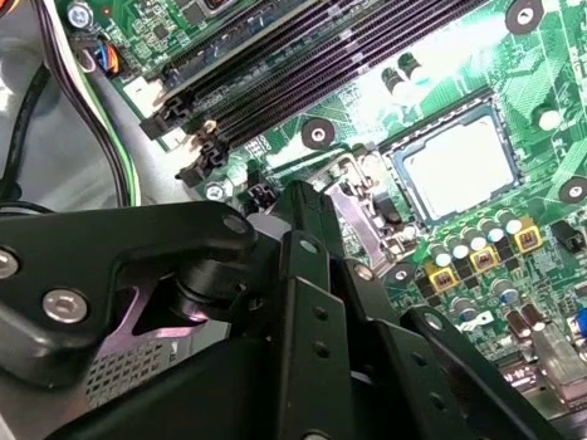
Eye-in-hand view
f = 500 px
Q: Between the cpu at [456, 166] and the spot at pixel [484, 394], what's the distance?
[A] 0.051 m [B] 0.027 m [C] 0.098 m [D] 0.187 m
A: C
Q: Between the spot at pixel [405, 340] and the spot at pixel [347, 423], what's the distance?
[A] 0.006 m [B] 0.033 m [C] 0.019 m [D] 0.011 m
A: B
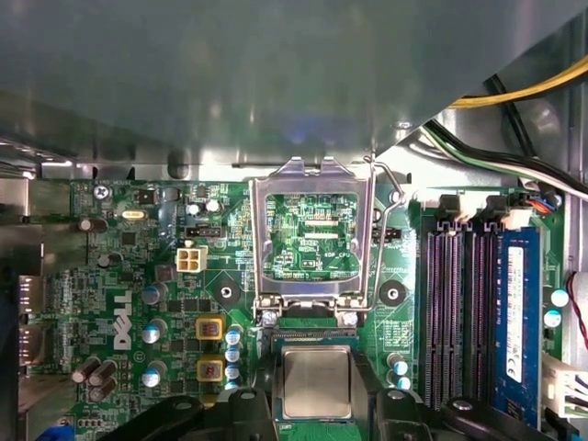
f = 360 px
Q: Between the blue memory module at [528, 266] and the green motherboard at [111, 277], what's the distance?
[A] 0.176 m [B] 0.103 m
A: A
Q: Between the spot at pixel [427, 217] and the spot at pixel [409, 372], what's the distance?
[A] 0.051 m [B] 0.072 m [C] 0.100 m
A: B
